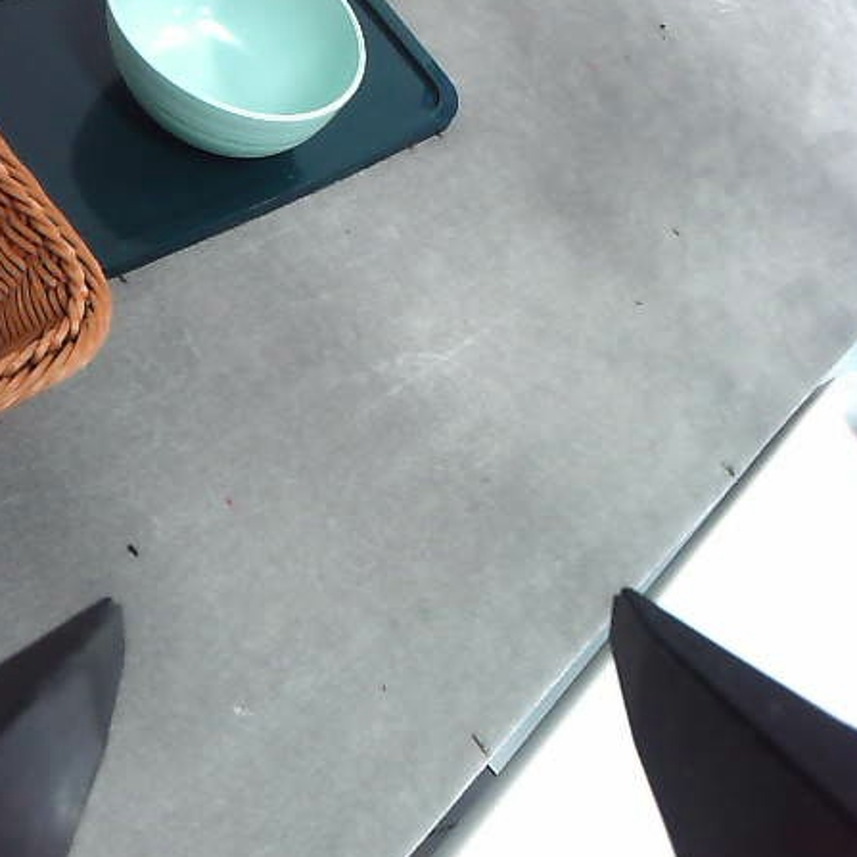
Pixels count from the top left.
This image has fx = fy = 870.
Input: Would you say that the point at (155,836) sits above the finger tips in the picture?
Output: No
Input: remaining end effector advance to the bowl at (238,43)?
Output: 15.4 in
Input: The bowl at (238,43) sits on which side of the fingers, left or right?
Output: Left
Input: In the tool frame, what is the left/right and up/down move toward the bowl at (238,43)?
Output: Left: 2.8 in / up: 3.6 in
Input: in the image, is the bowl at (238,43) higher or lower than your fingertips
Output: Higher
